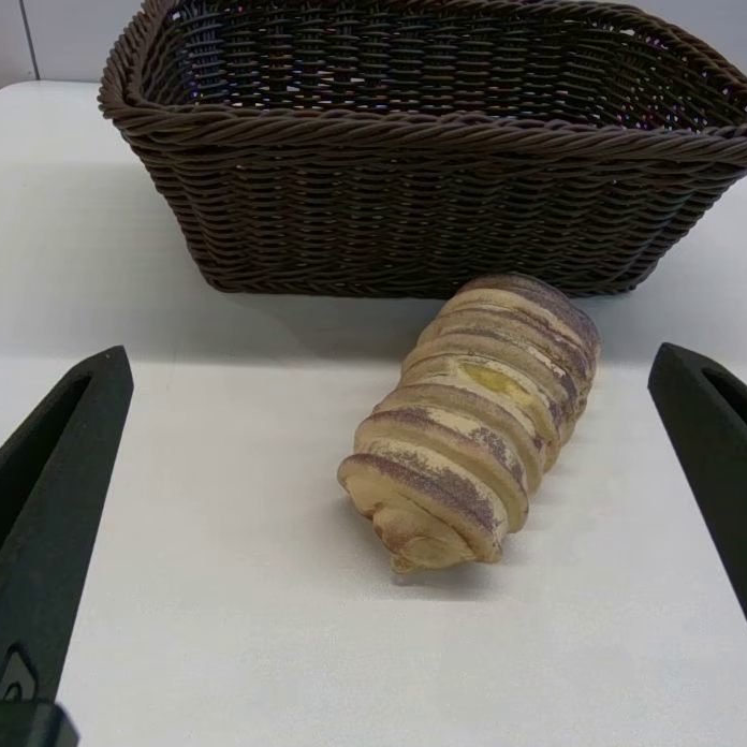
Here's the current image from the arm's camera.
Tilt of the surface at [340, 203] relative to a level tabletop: 66°
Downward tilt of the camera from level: 39°
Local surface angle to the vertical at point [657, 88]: 12°
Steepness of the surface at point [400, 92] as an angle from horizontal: 88°
